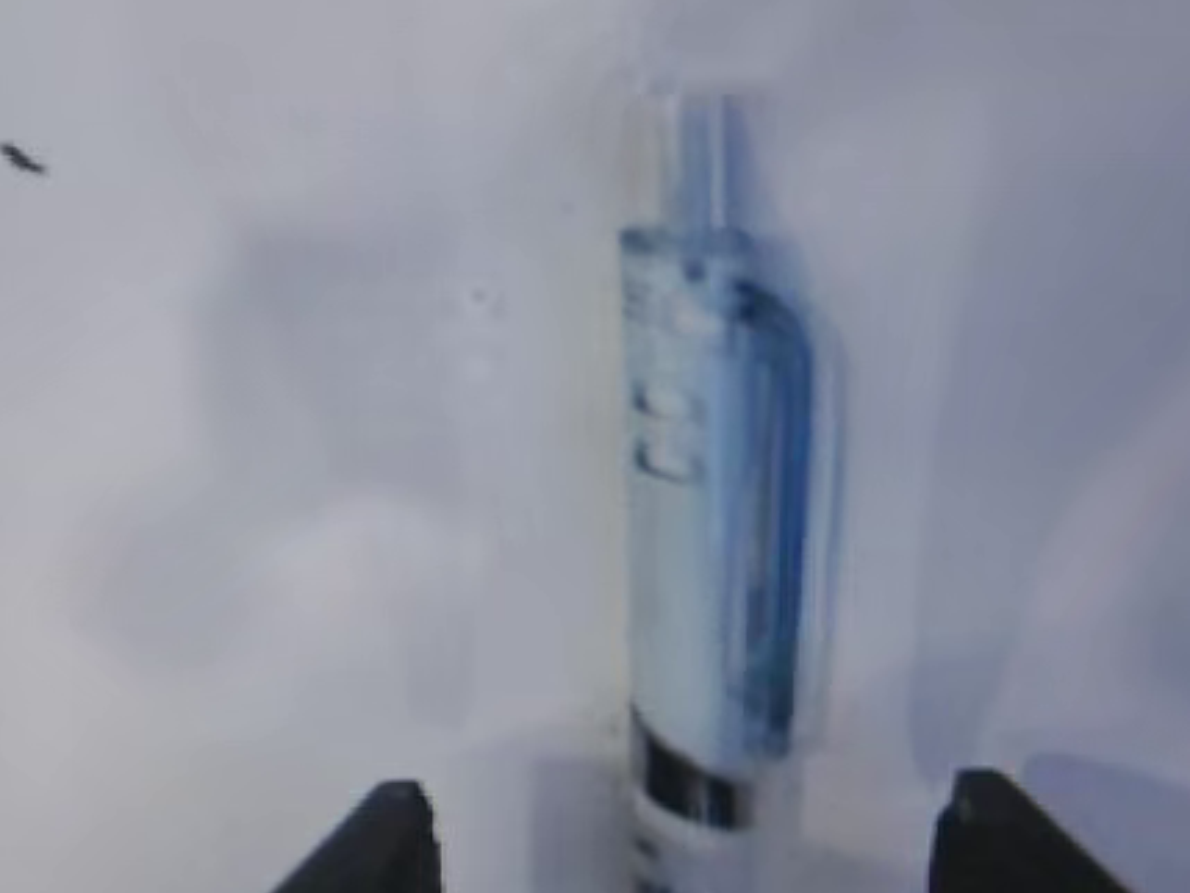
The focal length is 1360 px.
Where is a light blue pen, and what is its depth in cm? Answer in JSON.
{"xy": [717, 348], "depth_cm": 10.9}
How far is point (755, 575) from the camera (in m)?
0.117
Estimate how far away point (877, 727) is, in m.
0.129
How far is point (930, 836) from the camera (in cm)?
13.2
